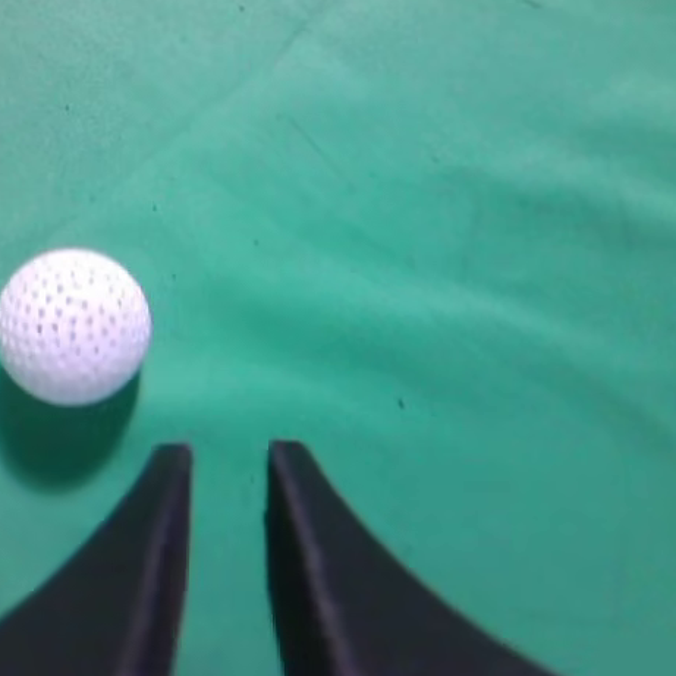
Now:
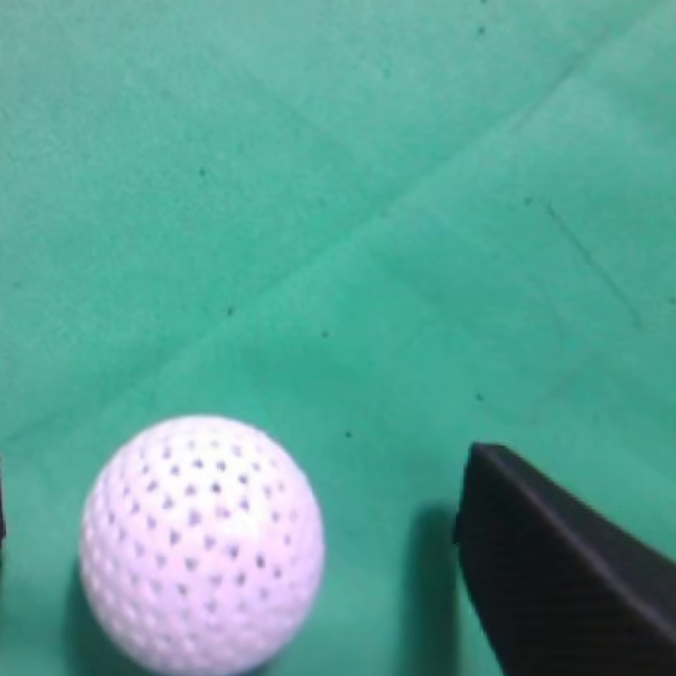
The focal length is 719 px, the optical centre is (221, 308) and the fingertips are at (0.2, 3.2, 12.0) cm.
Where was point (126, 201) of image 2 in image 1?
[16, 129]
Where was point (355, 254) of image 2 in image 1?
[172, 156]
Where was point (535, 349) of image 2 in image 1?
[289, 210]
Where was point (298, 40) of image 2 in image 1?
[124, 19]
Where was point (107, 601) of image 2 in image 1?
[11, 348]
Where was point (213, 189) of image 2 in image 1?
[75, 119]
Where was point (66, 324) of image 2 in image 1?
out of view
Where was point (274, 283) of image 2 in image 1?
[120, 178]
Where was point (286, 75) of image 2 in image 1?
[118, 42]
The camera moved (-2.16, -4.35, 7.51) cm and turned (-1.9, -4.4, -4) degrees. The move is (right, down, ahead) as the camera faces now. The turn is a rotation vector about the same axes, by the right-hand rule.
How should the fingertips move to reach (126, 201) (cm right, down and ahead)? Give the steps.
In image 1: (16, 129)
Lens distortion: small
Corrected for the turn = (16, 129) rotated by (1.9, 4.4, 4) degrees = (87, 95)
Shift in y = 95 - 201 = -106 px
Pixels from centre = 95 - 308 = -213 px
Depth = (focal length * move down - pixels from centre * move ahead) / shift = (719 * (-4.35) - (-213) * 7.51) / (-106) = (-3127.65 - (-1599.63)) / (-106) = -1528.02 / (-106) = 14.4 cm
Right of the camera = (x - centre x) * depth / focal length = (126 - 221) * 14.4 / 719 = -1.9 cm
Down from the camera = (y - centre y) * depth / focal length = (201 - 308) * 14.4 / 719 = -2.1 cm
Offset = (right, down, depth) - fingertips = (-1.9, -2.1, 14.4) - (0.2, 3.2, 12.0) = (-2.1, -5.3, 2.4) cm
Would the fingertips close on that exact spot? no
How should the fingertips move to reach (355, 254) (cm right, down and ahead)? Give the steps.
In image 1: (172, 156)
Lens distortion: small
Corrected for the turn = (172, 156) rotated by (1.9, 4.4, 4) degrees = (239, 130)
Shift in y = 130 - 254 = -124 px
Pixels from centre = 130 - 308 = -178 px
Depth = (focal length * move down - pixels from centre * move ahead) / shift = (719 * (-4.35) - (-178) * 7.51) / (-124) = (-3127.65 - (-1336.78)) / (-124) = -1790.87 / (-124) = 14.4 cm
Right of the camera = (x - centre x) * depth / focal length = (355 - 221) * 14.4 / 719 = 2.7 cm
Down from the camera = (y - centre y) * depth / focal length = (254 - 308) * 14.4 / 719 = -1.1 cm
Offset = (right, down, depth) - fingertips = (2.7, -1.1, 14.4) - (0.2, 3.2, 12.0) = (2.5, -4.3, 2.4) cm
Would the fingertips close on that exact spot? no
